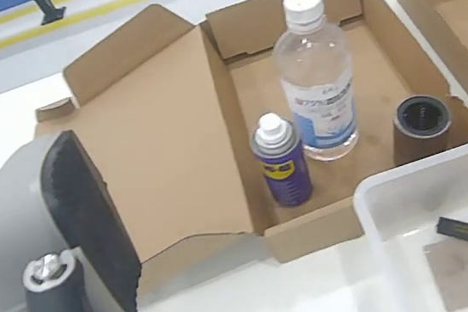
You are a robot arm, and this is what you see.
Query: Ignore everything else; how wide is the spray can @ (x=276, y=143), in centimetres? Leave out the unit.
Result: 3.8
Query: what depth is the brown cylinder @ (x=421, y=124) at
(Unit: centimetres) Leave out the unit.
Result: 39.1
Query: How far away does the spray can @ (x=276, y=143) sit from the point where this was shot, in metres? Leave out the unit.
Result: 0.346
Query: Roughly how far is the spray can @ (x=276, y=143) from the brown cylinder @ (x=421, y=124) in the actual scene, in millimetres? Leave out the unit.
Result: 144
